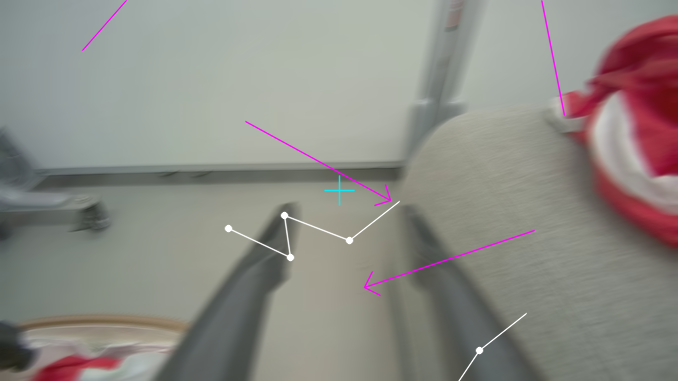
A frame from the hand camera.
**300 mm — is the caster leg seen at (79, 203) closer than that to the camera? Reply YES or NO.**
NO

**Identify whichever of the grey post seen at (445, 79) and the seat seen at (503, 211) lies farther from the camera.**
the grey post

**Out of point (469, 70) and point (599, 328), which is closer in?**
point (599, 328)

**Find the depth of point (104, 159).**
653 mm

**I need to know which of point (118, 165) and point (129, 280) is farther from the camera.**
point (118, 165)

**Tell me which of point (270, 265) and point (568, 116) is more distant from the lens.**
point (568, 116)

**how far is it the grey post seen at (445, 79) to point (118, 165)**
834 mm

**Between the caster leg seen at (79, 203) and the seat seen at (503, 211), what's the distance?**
834 mm

